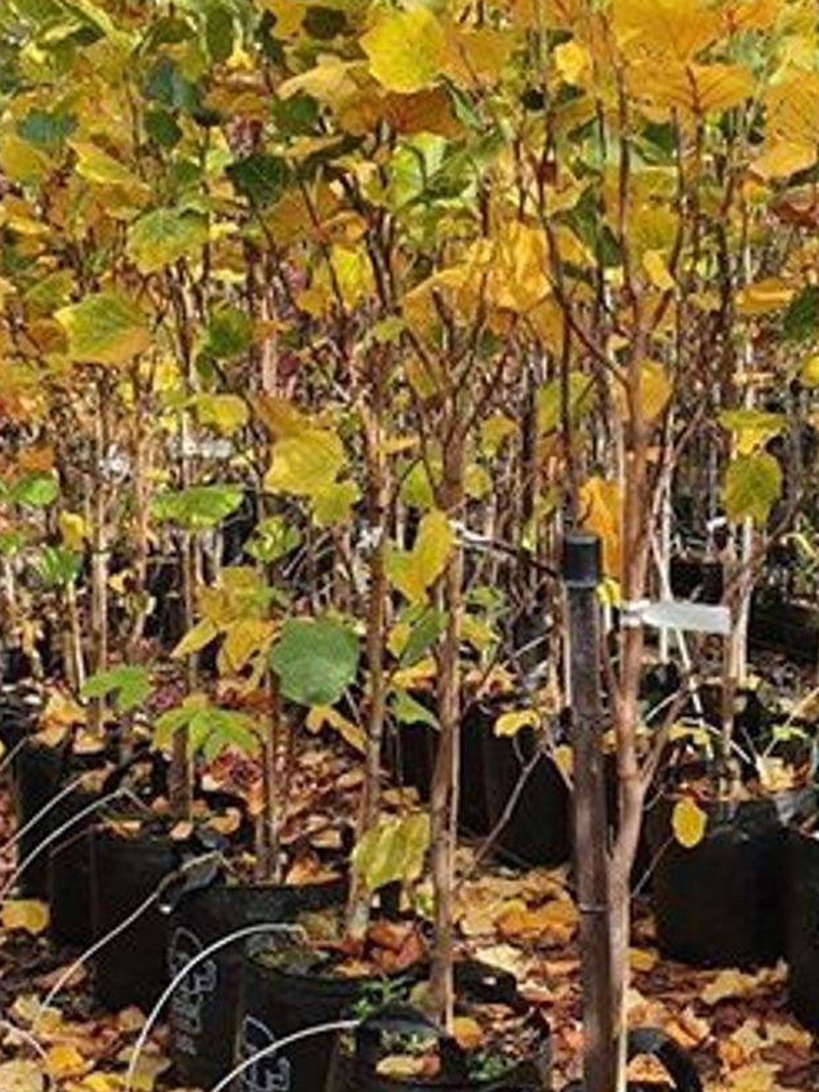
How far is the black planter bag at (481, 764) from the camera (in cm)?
276.4
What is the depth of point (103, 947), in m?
1.83
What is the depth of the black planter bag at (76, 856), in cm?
214.5
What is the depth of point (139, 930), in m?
1.93
